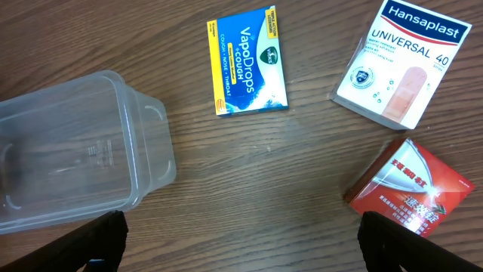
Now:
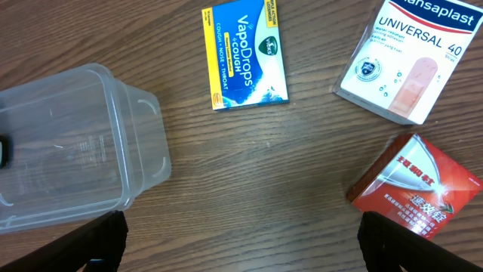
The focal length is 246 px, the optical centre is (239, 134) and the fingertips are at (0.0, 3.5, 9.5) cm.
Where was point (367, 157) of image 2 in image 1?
[363, 161]
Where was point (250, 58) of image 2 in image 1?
[252, 67]
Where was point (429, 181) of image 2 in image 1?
[422, 183]
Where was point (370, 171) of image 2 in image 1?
[367, 174]
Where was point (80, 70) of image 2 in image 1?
[93, 77]
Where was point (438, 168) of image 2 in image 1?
[430, 171]
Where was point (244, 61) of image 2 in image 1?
[246, 70]
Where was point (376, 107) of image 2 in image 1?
[371, 113]
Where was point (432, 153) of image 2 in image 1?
[424, 156]
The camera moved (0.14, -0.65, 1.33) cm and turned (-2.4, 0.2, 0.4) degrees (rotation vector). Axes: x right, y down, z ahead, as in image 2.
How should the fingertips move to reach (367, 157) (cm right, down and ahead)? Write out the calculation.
Match in image 1: (363, 161)
Lens distortion: small
Corrected for the turn = (363, 161) rotated by (2.4, -0.2, -0.4) degrees = (362, 150)
Parallax in y = 150 − 157 = -7 px, too small to triangulate
Depth ≈ 25.5 cm
Right of the camera = (x − centre x) × depth ÷ focal length = (367 − 239) × 25.5 ÷ 246 = 13.3 cm
Down from the camera = (y − centre y) × depth ÷ focal length = (157 − 134) × 25.5 ÷ 246 = 2.4 cm
Offset = (right, down, depth) − fingertips = (13.3, 2.4, 25.5) − (0.0, 3.5, 9.5) = (13.3, -1.1, 16.0) cm
Would the fingertips close on that exact spot? no
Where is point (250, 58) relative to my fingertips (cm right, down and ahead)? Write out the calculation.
Match in image 1: (252, 67)
Lens distortion: small
Corrected for the turn = (252, 67) rotated by (2.4, -0.2, -0.4) degrees = (251, 56)
Parallax in y = 56 − 58 = -2 px, too small to triangulate
Depth ≈ 25.3 cm
Right of the camera = (x − centre x) × depth ÷ focal length = (250 − 239) × 25.3 ÷ 246 = 1.1 cm
Down from the camera = (y − centre y) × depth ÷ focal length = (58 − 134) × 25.3 ÷ 246 = -7.8 cm
Offset = (right, down, depth) − fingertips = (1.1, -7.8, 25.3) − (0.0, 3.5, 9.5) = (1.1, -11.3, 15.8) cm
Would the fingertips close on that exact spot? no
